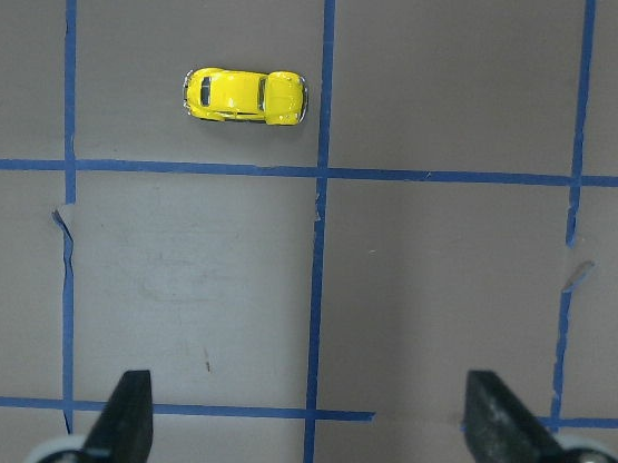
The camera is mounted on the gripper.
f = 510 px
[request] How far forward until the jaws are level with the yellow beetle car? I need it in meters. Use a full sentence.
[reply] The along-axis distance from the fingertips to the yellow beetle car works out to 0.30 m.
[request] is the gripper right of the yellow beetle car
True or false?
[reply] True.
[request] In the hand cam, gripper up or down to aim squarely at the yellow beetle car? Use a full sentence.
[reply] In the wrist camera frame, the gripper points at the yellow beetle car by going up.
